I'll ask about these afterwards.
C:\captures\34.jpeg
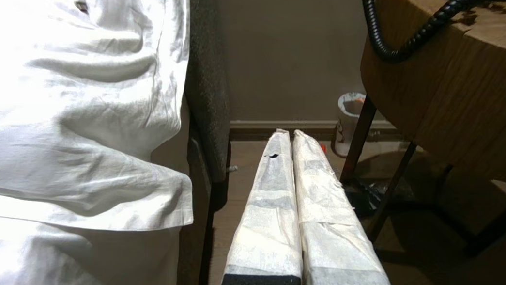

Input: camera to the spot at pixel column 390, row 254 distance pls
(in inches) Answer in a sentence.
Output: The depth of the spot at pixel column 390, row 254 is 29.2 inches.
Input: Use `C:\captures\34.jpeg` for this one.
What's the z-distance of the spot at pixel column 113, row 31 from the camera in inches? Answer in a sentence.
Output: In camera coordinates, the spot at pixel column 113, row 31 has a depth of 12.2 inches.
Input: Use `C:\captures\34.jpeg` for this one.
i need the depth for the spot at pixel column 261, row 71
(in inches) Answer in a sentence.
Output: The distance between the lens and the spot at pixel column 261, row 71 is 33.1 inches.
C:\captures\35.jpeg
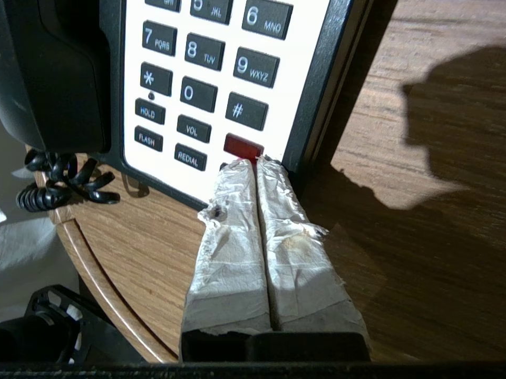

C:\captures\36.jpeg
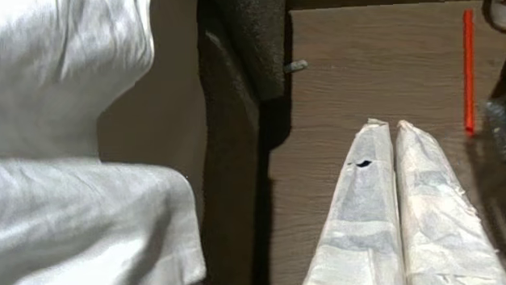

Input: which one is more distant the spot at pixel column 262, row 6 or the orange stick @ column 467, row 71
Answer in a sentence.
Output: Of the spot at pixel column 262, row 6 and the orange stick @ column 467, row 71, the one with the larger depth is the orange stick @ column 467, row 71.
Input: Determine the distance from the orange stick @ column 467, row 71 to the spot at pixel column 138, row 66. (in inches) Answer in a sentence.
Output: The orange stick @ column 467, row 71 and the spot at pixel column 138, row 66 are 26.8 inches apart.
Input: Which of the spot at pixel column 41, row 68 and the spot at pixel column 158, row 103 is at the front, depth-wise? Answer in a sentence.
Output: Weighing the spot at pixel column 41, row 68 against the spot at pixel column 158, row 103 for camera distance, the nearer is the spot at pixel column 41, row 68.
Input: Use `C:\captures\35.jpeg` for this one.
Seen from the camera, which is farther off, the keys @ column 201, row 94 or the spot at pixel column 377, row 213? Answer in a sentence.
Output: For the keys @ column 201, row 94 versus the spot at pixel column 377, row 213, the deeper object is the spot at pixel column 377, row 213.
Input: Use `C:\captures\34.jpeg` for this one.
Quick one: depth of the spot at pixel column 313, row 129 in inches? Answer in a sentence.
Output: Along the camera's viewing axis, the spot at pixel column 313, row 129 is 39.2 inches out.
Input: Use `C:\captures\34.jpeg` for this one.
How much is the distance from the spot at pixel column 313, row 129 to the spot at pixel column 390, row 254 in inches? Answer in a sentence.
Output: Measured point to point, the spot at pixel column 313, row 129 and the spot at pixel column 390, row 254 are 17.1 inches apart.
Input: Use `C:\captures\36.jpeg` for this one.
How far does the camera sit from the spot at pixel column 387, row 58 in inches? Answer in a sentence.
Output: The depth of the spot at pixel column 387, row 58 is 33.1 inches.
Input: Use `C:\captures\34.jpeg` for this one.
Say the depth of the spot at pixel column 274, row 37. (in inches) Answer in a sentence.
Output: Looking through the camera, the spot at pixel column 274, row 37 is about 29.8 inches away.
